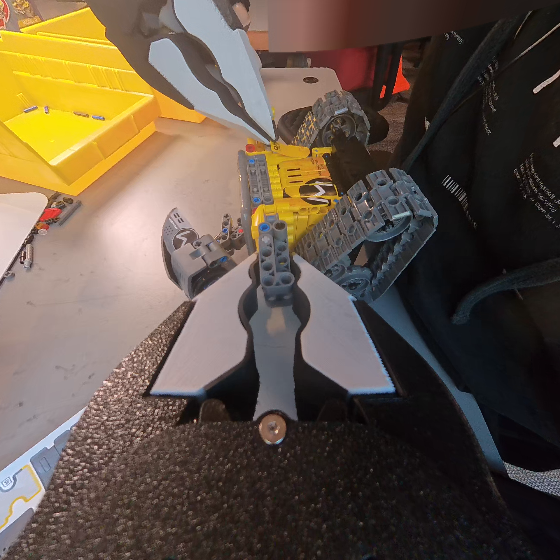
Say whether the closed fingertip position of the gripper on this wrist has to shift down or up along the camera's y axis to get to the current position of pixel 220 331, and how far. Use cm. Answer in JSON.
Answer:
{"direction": "down", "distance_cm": 3.2}

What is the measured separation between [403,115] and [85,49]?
230.7cm

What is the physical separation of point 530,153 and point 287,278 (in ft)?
0.514

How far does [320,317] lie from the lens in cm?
8.8

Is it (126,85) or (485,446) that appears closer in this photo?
(485,446)

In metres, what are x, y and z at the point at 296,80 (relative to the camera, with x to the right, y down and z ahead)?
(0.037, -0.451, 0.531)

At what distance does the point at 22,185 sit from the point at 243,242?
357mm

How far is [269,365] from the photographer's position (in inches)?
8.00

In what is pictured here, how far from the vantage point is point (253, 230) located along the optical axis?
0.462 ft

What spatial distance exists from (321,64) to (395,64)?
0.332 metres

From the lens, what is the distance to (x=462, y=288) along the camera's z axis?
0.186 m

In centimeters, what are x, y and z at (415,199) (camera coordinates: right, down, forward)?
(7.5, -4.5, 13.1)

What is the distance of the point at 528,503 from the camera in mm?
147

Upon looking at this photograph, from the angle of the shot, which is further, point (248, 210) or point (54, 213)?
point (54, 213)

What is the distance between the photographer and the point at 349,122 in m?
0.197

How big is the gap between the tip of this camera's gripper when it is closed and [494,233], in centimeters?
14.5

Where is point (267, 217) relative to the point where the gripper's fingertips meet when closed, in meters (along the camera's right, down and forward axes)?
(-0.007, -0.022, -0.017)

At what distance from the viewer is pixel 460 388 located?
0.195m

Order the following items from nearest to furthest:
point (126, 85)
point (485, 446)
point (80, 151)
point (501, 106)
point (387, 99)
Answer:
point (501, 106) < point (485, 446) < point (80, 151) < point (126, 85) < point (387, 99)

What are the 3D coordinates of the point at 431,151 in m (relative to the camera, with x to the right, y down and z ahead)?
(0.127, -0.108, 0.197)

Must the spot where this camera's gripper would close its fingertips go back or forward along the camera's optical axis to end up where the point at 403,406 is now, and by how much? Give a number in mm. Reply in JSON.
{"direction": "back", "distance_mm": 92}

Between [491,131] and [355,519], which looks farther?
[491,131]

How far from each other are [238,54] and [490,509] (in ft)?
0.749

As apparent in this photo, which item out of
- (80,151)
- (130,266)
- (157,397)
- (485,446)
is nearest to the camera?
(157,397)

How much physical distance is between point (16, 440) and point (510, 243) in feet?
1.206

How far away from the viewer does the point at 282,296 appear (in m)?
0.117

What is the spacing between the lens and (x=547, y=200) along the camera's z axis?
0.125 metres
